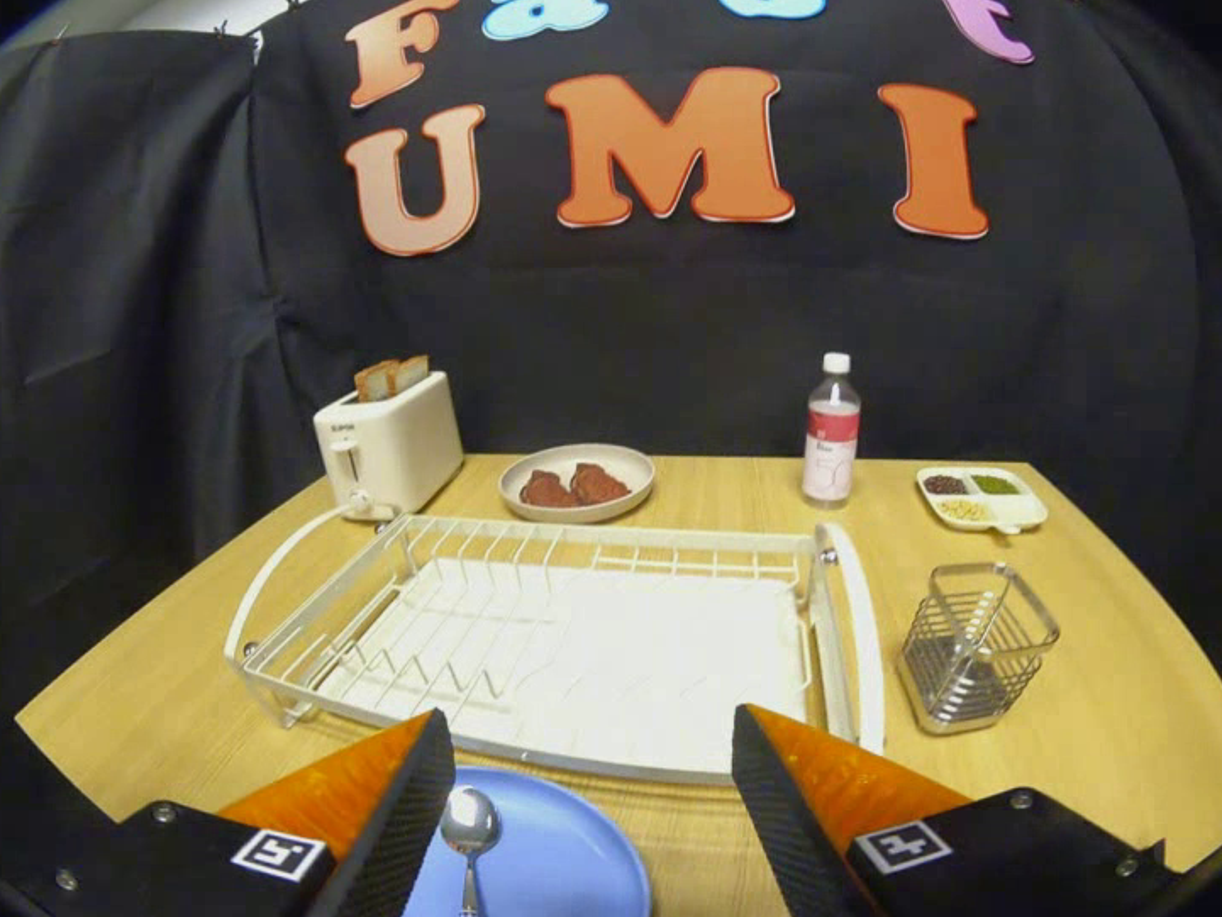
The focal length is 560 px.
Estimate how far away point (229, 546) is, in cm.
60.5
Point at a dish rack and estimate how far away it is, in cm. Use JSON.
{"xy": [590, 638], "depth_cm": 40.5}
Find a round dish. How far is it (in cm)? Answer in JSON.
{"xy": [619, 460], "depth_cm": 72.6}
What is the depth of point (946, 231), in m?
0.562
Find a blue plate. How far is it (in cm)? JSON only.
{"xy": [566, 900], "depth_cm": 19.2}
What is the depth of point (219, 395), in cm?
79.2
